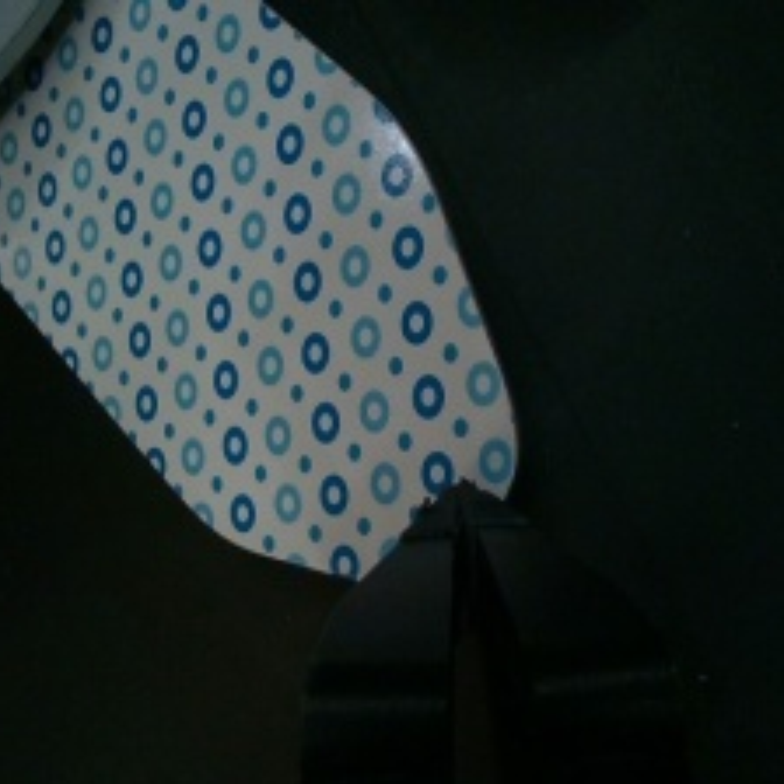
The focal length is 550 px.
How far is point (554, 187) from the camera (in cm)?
14.5
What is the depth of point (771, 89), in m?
0.131
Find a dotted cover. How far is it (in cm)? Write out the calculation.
Location: (229, 239)
Endpoints: (103, 405), (412, 148)
Span in pixels = sqrt((412 - 103)**2 + (405 - 148)**2) = 402 px
Actual span ~ 12.3 cm
Distance from the camera = focal length * actual span / span in pixels = 550 * 12.3 / 402 = 16.8 cm
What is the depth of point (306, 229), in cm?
16.5
